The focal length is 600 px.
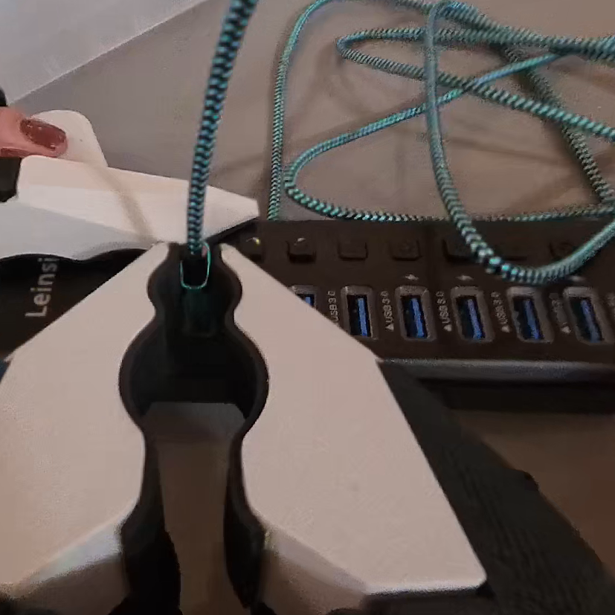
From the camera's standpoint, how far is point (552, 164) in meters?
0.22

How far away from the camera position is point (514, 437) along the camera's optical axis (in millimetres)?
176

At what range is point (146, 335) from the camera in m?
0.10

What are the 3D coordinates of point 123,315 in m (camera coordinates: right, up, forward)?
(-0.034, -0.001, 0.103)

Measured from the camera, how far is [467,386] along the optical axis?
15.6cm

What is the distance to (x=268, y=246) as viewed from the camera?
16.5 centimetres

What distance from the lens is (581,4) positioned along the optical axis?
0.26 meters

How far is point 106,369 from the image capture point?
0.296 ft

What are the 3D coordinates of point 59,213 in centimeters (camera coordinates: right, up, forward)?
(-6.2, 2.3, 13.8)

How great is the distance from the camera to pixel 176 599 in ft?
0.52

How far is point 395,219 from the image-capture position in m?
0.17

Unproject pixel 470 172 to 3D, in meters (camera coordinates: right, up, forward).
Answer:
(0.053, 0.047, 0.222)
